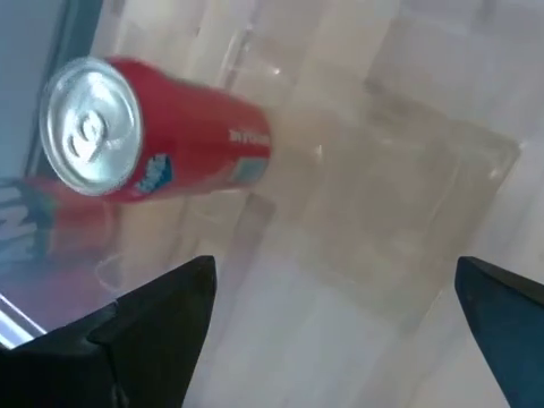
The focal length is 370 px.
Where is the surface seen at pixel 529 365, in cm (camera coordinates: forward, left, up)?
(7.2, -5.5, -3.4)

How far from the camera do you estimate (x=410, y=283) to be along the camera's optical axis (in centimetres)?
23.1

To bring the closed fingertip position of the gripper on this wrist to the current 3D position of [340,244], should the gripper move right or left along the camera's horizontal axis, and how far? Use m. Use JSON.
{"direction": "right", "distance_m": 0.027}

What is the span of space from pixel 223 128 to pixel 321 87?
0.08 meters

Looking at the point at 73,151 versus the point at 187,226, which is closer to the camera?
the point at 73,151

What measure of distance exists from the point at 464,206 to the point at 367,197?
5.9cm

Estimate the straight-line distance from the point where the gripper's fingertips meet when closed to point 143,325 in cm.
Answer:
5.8

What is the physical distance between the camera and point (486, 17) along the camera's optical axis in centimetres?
20.1

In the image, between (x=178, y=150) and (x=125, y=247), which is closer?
(x=178, y=150)

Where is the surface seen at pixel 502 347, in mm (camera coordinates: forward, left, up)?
(81, -54, -34)

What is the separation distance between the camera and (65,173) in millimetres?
170

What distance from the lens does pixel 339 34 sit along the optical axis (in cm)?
23.8

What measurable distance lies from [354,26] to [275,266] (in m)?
0.17

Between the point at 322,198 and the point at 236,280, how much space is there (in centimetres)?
9.5

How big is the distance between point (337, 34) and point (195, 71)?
0.11m

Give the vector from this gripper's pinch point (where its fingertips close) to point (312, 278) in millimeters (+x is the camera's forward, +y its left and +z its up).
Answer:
(152, -9, -33)

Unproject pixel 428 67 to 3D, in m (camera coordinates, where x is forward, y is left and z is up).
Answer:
(0.217, -0.096, 0.084)

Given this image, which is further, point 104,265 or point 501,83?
point 104,265

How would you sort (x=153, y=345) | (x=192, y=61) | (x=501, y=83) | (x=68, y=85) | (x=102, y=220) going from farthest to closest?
(x=102, y=220) > (x=192, y=61) > (x=501, y=83) > (x=68, y=85) > (x=153, y=345)

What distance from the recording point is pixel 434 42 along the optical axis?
21.4cm

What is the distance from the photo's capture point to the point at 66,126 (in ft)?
0.55

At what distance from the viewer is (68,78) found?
0.536 ft

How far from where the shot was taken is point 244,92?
0.885 feet

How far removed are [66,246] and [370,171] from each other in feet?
0.75

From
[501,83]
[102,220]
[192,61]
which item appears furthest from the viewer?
[102,220]

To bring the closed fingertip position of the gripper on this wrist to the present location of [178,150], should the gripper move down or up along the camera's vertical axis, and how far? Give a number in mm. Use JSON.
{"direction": "up", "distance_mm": 45}

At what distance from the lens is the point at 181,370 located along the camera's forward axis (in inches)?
3.42
